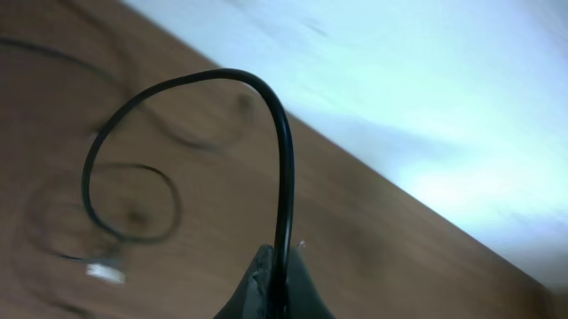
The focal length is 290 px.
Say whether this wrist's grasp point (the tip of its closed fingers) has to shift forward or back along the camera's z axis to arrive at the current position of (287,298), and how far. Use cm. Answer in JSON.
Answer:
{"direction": "back", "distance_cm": 3.3}

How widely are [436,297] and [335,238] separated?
293 mm

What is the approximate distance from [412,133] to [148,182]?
45.4cm

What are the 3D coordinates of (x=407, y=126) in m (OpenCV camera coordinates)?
(0.225, -0.062, 0.525)

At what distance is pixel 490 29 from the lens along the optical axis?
14.31 inches

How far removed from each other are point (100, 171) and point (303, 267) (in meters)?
0.365

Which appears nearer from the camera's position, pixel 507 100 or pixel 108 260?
pixel 108 260

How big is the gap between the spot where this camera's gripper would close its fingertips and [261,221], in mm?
365

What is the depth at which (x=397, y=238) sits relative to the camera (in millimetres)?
612

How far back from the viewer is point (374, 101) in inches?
19.66

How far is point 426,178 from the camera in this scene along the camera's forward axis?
0.634 meters

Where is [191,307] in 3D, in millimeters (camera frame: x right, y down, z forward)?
(-116, 183, 356)

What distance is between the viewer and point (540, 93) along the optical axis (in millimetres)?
414

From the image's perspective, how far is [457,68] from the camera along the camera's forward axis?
41.6 centimetres

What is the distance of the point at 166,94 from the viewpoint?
1.461 ft

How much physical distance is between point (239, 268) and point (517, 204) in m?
0.620

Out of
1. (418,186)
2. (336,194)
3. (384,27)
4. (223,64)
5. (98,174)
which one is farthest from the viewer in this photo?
(418,186)

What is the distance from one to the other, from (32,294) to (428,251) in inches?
27.19

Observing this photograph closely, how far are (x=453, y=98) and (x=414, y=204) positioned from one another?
12.34 inches

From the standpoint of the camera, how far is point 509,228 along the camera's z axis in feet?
2.325

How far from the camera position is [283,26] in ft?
1.414

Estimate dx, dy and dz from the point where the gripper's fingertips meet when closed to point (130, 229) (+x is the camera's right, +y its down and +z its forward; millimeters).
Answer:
(-188, 51, 257)

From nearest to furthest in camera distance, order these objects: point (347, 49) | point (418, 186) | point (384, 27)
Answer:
point (384, 27), point (347, 49), point (418, 186)

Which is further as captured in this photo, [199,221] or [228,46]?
[228,46]

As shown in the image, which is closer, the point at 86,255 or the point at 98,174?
the point at 86,255

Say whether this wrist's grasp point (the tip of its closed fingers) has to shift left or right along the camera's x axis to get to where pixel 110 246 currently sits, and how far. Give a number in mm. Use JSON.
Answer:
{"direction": "left", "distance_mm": 203}

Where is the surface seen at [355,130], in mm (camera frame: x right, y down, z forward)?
(140, -58, 569)
